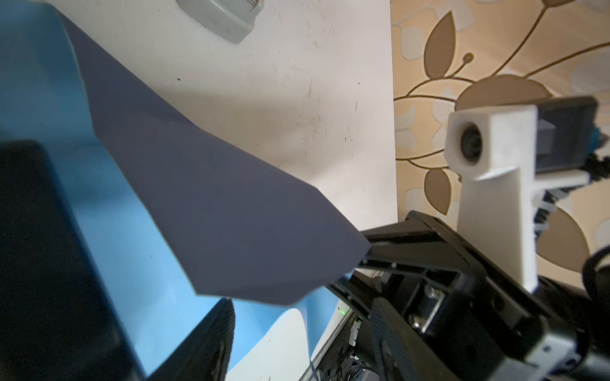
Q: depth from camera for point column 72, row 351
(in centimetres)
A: Approx. 12.2 cm.
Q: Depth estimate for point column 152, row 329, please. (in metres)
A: Approx. 0.152 m.
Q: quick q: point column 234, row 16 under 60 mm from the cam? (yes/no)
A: No.
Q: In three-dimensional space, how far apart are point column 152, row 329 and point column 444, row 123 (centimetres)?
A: Approx. 57.9 cm.
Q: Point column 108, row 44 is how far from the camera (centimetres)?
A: Approx. 12.5 cm.
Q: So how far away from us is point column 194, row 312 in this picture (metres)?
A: Approx. 0.173 m.
